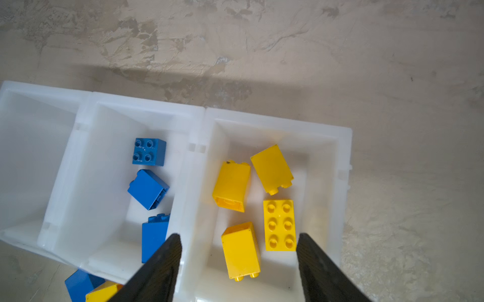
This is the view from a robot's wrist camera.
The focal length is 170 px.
Operator: If you trim the photo inward from its right edge, which gets cut off first, the small yellow lego located at (239, 240) or the dark blue lego located at (150, 148)?
Robot: the small yellow lego
Operator: Listing them right to left as the camera sees them, which should I name first, the dark blue lego located at (150, 148) or the small yellow lego located at (239, 240)?
Robot: the small yellow lego
Operator: Trimming the image upward from its lower edge, which of the dark blue lego located at (150, 148) or the small yellow lego located at (239, 240) is the first to be trimmed off?
Robot: the small yellow lego
